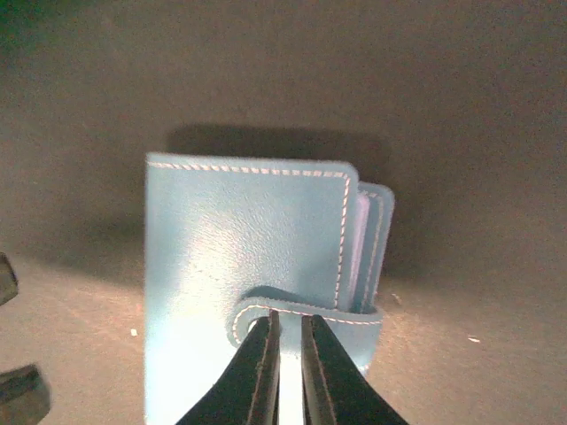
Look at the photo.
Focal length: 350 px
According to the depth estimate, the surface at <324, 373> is 6.1cm from the camera.
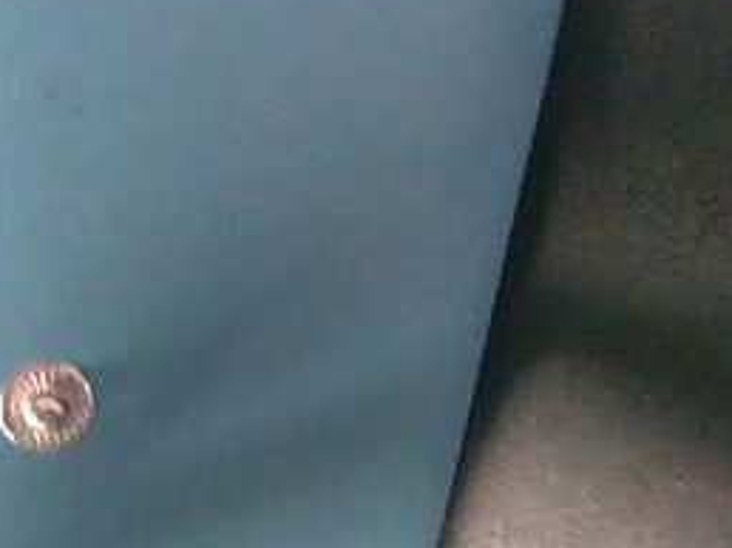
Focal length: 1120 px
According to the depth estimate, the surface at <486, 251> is 11.7cm from the camera.
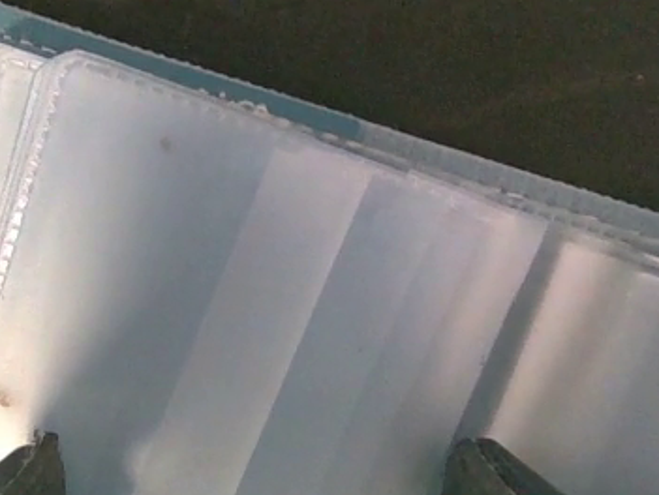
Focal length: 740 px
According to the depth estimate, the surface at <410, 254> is 8.8cm from the camera.
